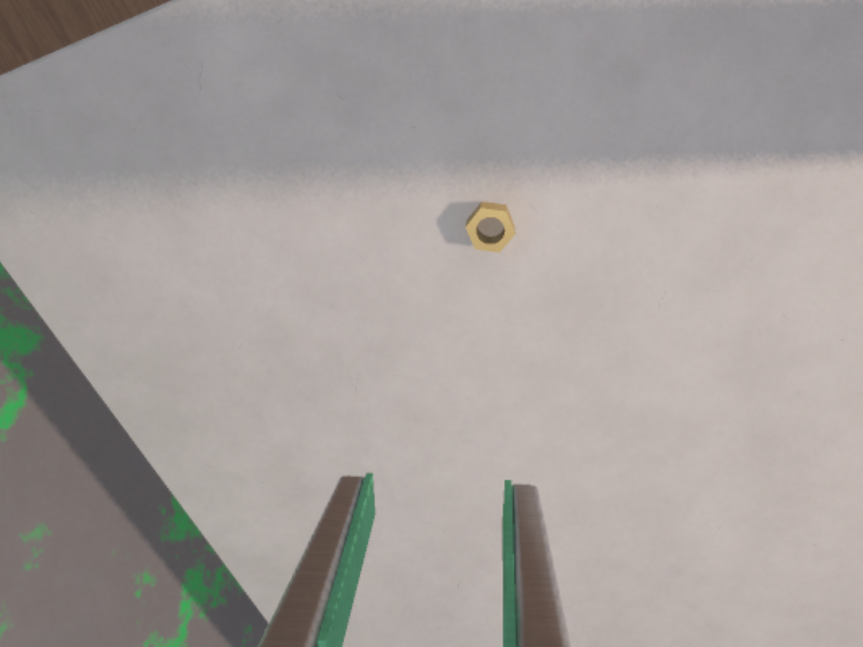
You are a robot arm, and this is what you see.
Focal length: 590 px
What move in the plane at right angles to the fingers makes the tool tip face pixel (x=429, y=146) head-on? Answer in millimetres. 27 mm left / 37 mm up.
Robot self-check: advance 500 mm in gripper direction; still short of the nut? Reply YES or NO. NO.
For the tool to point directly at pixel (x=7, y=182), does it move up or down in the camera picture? Up.
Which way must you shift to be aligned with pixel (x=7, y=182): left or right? Left.
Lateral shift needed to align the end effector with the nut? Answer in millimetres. 7 mm right.
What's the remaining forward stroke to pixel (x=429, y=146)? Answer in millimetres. 236 mm.
